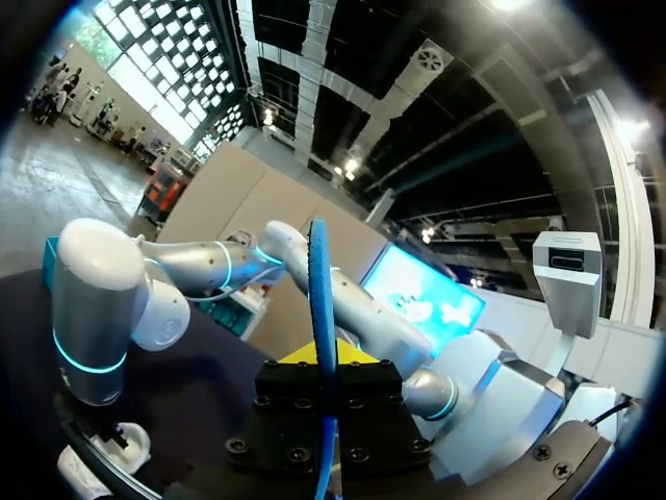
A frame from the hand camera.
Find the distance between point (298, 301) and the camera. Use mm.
2153mm or so.

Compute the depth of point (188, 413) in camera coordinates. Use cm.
Approximately 38.7cm.

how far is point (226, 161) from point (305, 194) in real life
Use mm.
The distance is about 1087mm.

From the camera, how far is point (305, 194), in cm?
228.3cm, roughly.

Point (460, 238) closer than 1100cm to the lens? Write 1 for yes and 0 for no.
1

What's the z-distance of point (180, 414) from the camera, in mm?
Its depth is about 362mm.

